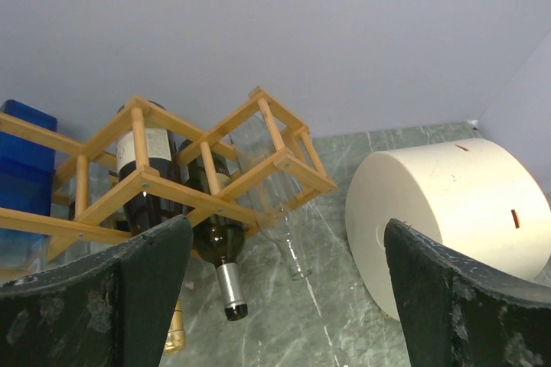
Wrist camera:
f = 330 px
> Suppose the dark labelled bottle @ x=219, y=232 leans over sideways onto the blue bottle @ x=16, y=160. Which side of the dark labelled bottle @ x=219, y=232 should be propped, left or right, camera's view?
left
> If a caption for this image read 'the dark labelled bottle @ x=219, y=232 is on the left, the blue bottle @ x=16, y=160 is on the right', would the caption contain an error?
yes
